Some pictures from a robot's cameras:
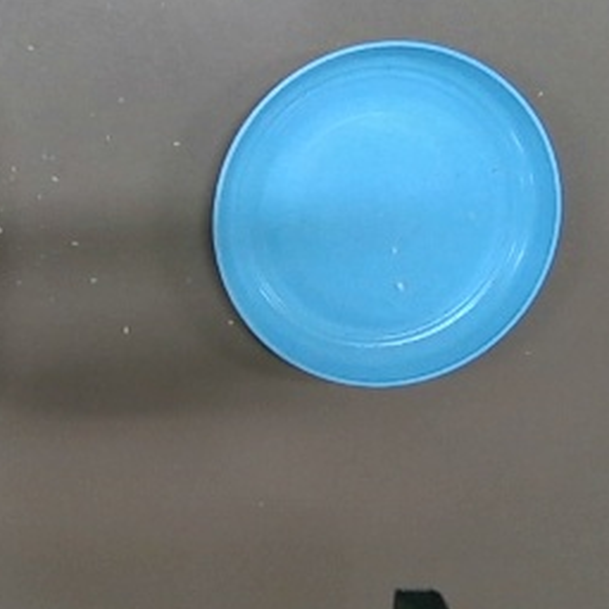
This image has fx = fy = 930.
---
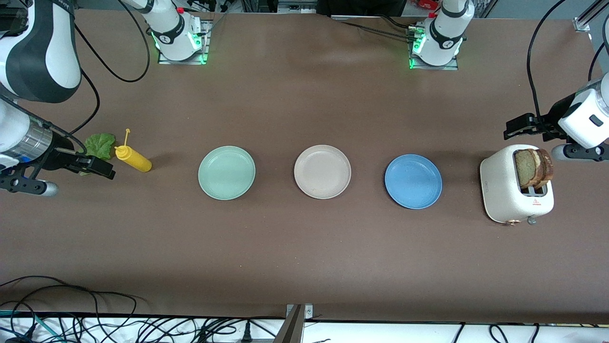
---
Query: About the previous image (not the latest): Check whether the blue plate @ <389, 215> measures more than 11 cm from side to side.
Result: yes
